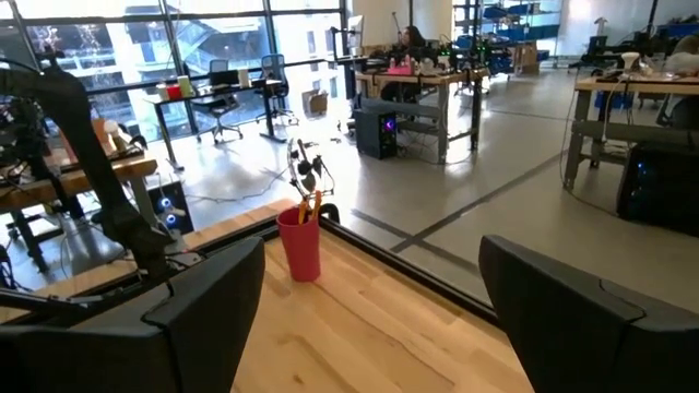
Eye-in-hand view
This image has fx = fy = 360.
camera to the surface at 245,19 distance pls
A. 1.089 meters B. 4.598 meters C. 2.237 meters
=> B
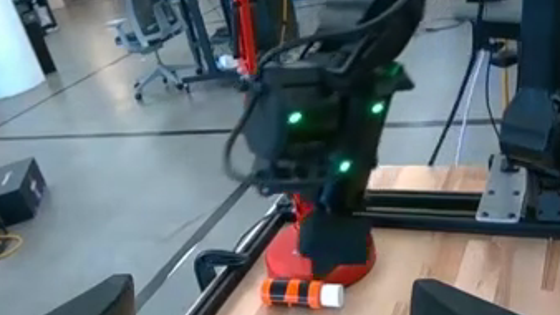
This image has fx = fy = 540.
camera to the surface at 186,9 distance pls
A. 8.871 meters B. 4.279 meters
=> B
